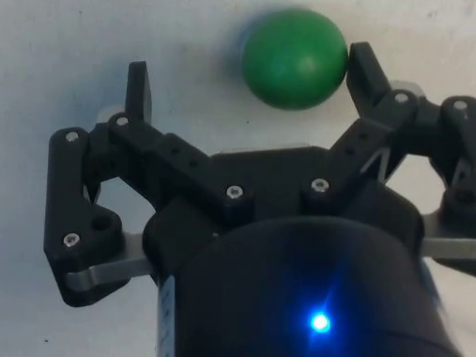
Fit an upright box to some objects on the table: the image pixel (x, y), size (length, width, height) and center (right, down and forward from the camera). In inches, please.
- green ball: [295, 58]; [1.6, 1.2, 1.6]; [0.9, -2.2, 9.5] in

